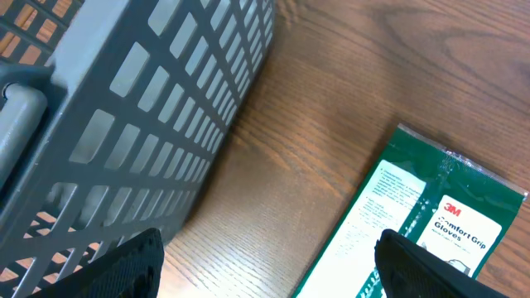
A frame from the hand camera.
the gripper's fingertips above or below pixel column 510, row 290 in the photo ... Above.
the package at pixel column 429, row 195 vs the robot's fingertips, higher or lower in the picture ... Higher.
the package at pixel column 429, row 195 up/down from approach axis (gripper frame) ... Down 9.4 cm.
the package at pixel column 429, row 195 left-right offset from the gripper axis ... Right 17.0 cm.
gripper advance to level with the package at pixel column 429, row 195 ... 15.9 cm.
